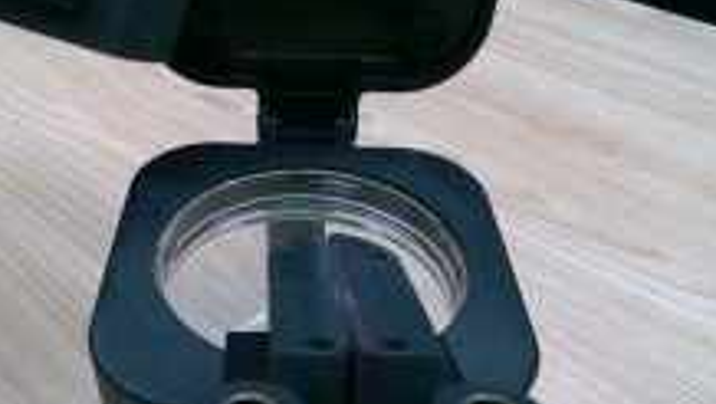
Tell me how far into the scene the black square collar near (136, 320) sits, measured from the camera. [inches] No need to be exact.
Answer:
4
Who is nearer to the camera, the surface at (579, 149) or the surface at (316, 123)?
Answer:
surface at (316, 123)
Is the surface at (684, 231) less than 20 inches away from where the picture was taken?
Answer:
yes
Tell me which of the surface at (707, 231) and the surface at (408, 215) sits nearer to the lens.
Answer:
surface at (408, 215)
